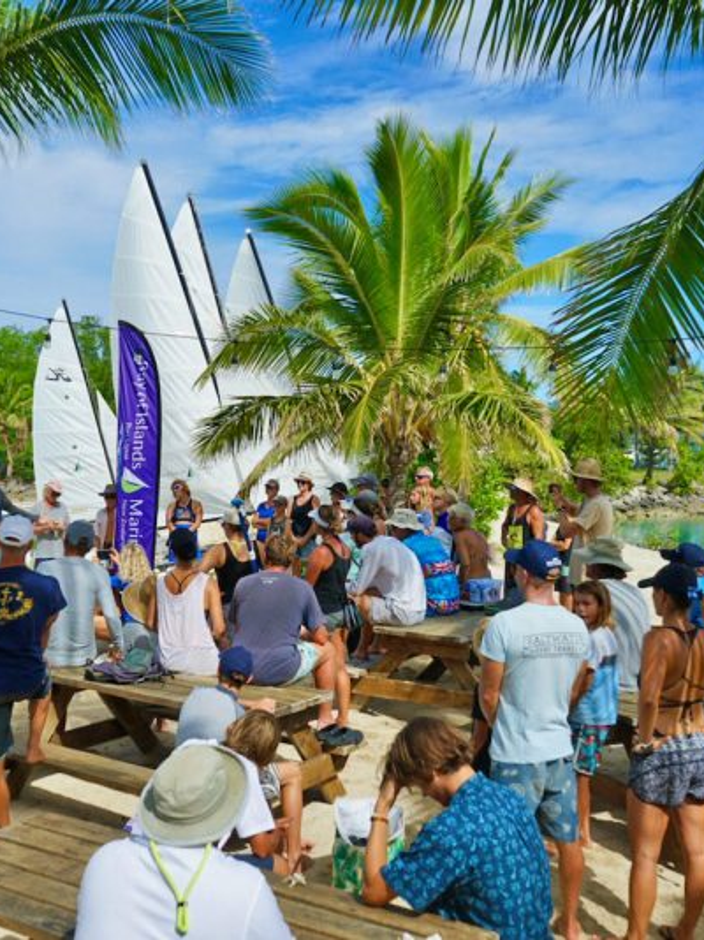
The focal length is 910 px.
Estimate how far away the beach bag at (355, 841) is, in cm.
346.7
